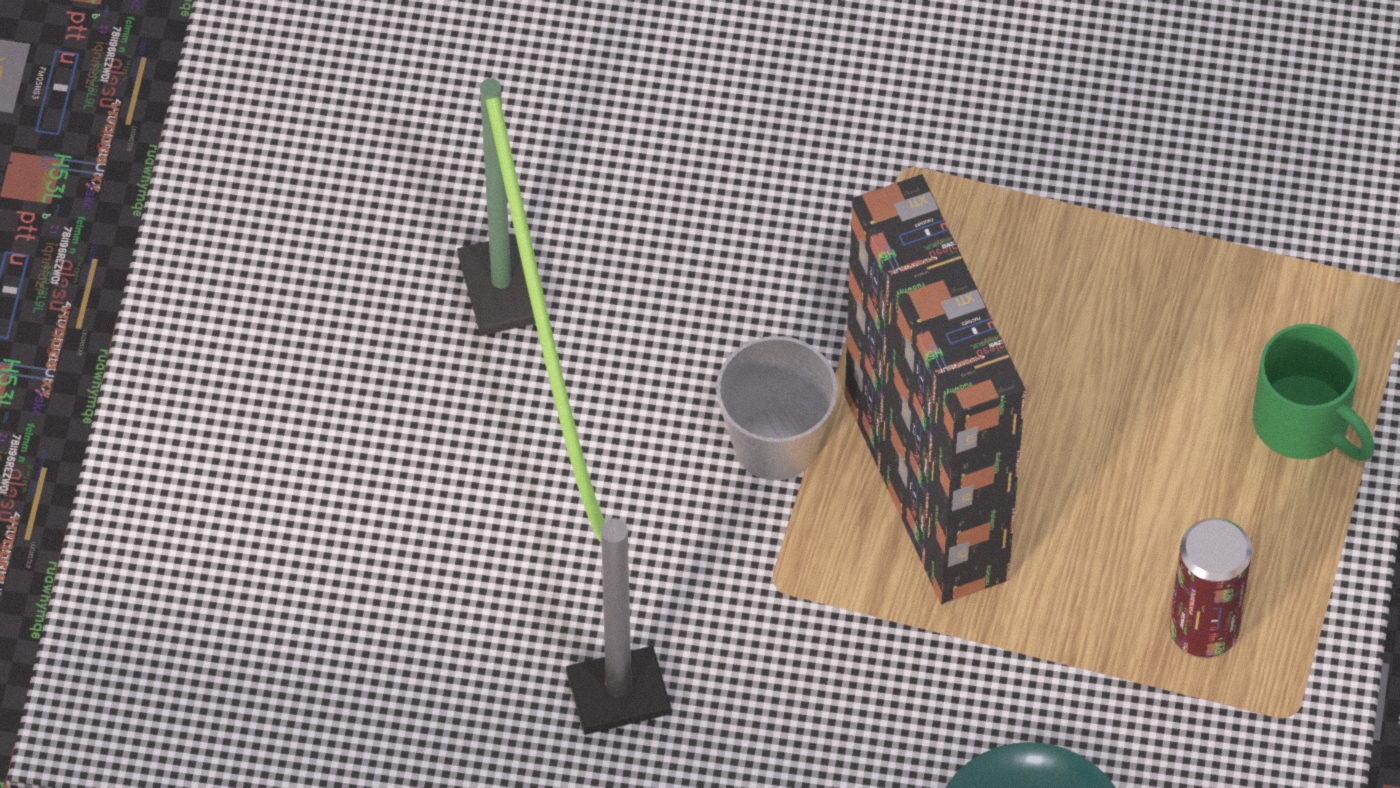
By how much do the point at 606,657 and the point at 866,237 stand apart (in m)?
0.372

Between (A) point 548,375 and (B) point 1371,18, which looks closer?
(A) point 548,375

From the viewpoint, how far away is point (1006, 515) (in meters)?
4.731

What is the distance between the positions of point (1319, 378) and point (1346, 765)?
1.079 feet

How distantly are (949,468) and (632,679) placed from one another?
12.41 inches

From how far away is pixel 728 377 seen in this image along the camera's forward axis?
483.2 cm

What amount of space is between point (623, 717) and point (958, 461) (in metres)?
0.340

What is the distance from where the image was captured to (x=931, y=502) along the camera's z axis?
4731mm

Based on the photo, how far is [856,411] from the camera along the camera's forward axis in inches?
192.22

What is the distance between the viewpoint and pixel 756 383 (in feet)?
15.974

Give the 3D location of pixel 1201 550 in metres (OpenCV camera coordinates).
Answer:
(0.370, 0.116, 4.690)

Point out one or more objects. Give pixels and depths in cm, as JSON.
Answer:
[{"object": "mug", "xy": [1309, 395], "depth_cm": 490.3}, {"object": "box", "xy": [932, 388], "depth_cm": 459.9}]

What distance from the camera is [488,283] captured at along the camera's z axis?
4940 millimetres

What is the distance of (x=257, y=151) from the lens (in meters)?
5.017

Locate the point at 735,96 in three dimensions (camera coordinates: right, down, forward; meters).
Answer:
(0.028, -0.236, 5.041)

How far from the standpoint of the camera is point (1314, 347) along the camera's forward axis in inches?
191.77
